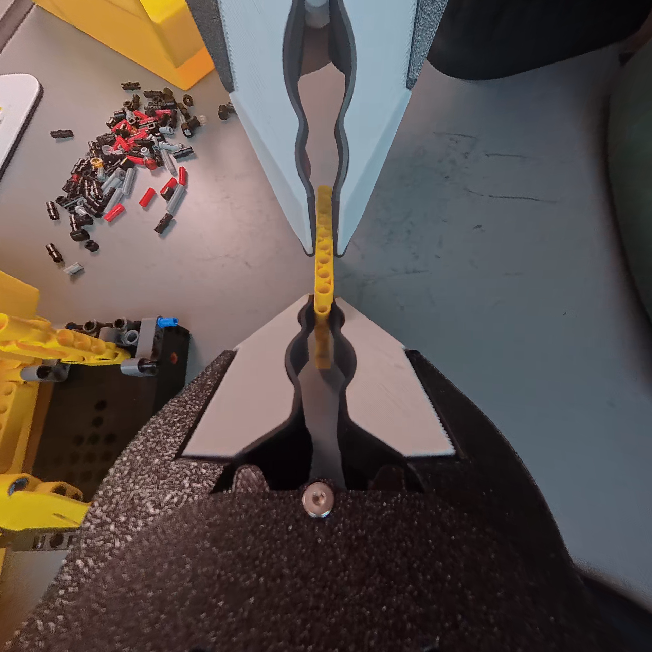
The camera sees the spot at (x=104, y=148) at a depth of 21.9 cm.
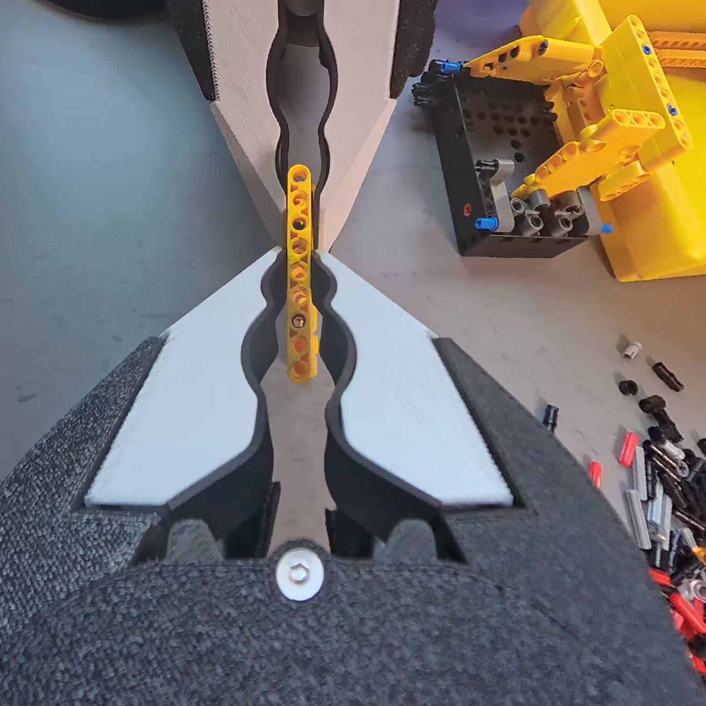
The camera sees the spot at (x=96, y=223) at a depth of 16.3 cm.
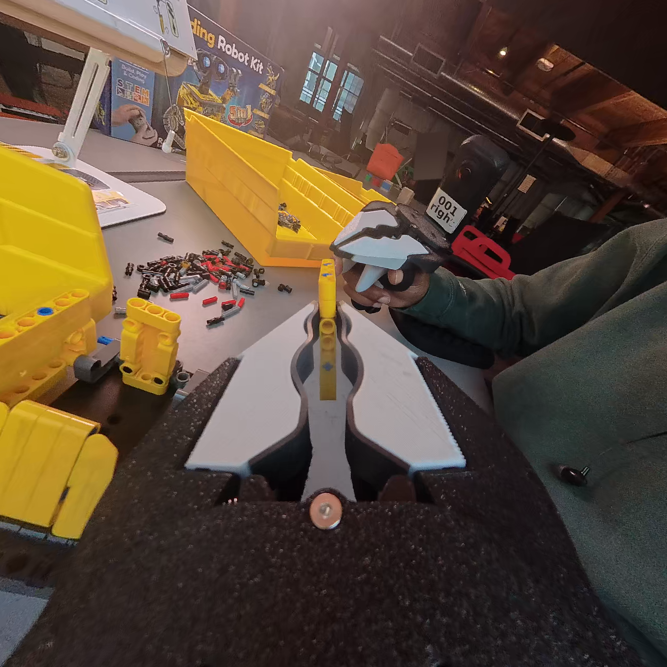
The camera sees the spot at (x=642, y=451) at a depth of 19.4 cm.
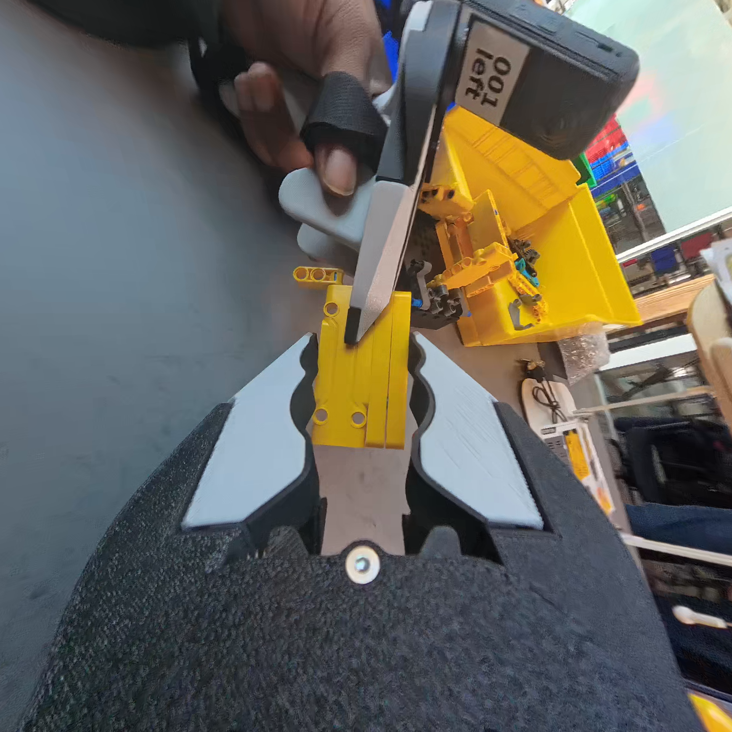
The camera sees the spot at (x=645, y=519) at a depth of 148.0 cm.
